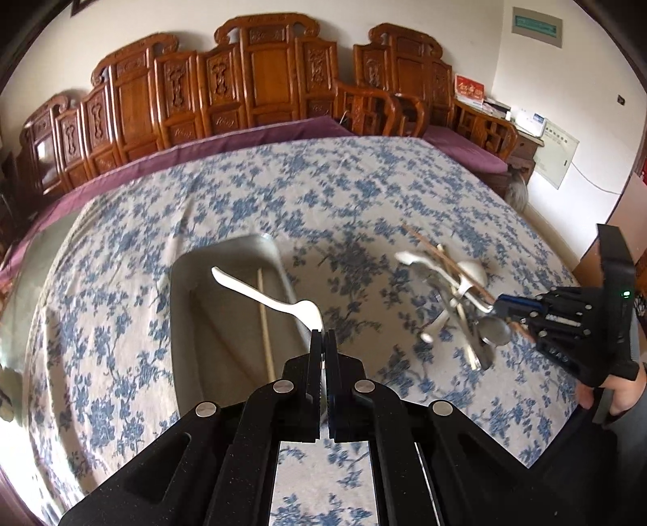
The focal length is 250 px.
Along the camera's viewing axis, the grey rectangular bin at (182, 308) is 238 mm out.
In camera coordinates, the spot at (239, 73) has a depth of 851 mm.
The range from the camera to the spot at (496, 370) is 225 mm.
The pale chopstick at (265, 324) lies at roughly 261 mm from the camera.
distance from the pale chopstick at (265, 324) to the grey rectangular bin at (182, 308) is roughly 95 mm
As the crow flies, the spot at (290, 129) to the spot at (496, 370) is 1130 mm.
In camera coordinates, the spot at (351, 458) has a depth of 177 mm.
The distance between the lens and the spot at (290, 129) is 977 mm.
